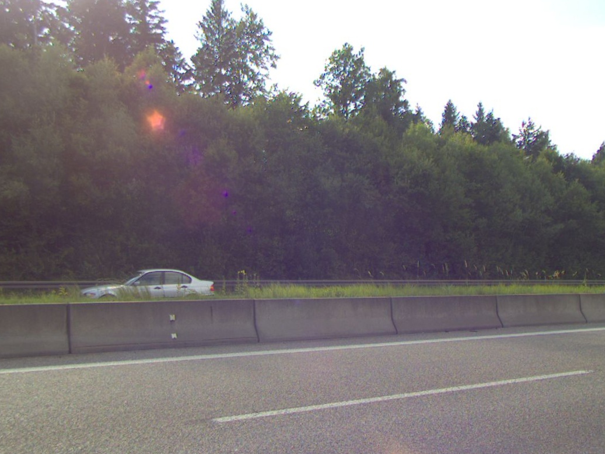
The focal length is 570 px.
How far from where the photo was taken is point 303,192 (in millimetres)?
37557

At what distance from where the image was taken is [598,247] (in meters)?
55.4

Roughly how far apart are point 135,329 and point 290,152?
93.0ft

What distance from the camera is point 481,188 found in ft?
156

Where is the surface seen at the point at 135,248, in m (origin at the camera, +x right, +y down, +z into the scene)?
(-9.34, 1.16, 31.67)

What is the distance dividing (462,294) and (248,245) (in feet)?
71.3

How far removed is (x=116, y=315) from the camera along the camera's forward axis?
9801 mm

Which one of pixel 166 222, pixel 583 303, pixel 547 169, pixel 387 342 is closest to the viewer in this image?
pixel 387 342

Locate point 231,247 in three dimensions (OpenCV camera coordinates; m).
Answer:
(-4.53, 1.22, 35.98)

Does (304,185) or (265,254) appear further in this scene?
(304,185)

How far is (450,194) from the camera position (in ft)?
139

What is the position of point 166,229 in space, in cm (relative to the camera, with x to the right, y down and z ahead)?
(-825, 15, 3443)

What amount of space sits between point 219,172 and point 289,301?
2295 centimetres

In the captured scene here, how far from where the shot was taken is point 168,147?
3229 centimetres

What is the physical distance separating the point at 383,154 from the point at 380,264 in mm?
8658

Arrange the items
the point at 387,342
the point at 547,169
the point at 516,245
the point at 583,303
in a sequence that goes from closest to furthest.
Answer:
1. the point at 387,342
2. the point at 583,303
3. the point at 516,245
4. the point at 547,169

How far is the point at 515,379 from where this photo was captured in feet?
24.6

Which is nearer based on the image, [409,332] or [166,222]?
[409,332]

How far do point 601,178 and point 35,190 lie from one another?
4886 cm

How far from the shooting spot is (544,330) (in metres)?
13.3

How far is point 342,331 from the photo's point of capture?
12145 mm

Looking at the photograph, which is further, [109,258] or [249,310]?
[109,258]

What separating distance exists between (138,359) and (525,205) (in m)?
44.7
